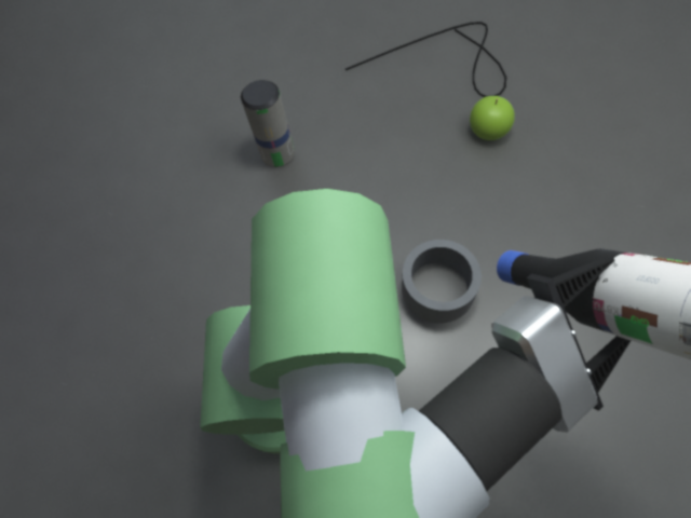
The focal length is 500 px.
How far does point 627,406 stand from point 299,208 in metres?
0.505

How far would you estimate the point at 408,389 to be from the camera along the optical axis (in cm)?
62.0

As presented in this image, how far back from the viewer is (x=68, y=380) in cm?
65.6

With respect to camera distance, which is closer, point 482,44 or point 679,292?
point 679,292

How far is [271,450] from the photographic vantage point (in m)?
0.570

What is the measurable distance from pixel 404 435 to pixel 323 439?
0.047 m

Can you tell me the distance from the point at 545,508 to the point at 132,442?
48.7 centimetres

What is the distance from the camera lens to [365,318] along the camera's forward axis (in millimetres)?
278

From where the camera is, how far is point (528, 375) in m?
0.309

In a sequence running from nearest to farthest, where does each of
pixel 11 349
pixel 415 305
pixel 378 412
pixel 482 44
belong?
pixel 378 412
pixel 415 305
pixel 11 349
pixel 482 44

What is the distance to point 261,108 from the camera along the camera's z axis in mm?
664

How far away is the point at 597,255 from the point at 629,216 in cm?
40.2

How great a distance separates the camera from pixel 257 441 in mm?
572

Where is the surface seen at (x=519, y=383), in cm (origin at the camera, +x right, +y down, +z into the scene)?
(10.6, 7.6, 30.6)

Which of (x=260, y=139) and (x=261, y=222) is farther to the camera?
(x=260, y=139)

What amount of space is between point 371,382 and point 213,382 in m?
0.214

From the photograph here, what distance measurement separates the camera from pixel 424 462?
0.929ft

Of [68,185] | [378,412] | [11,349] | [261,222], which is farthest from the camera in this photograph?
[68,185]

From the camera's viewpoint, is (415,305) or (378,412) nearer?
(378,412)

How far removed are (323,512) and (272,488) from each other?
349mm

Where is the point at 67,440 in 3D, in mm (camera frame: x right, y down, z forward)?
(-344, 225, 623)

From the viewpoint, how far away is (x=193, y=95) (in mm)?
862

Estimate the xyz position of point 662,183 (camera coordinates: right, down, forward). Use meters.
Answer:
(0.453, -0.107, 0.720)
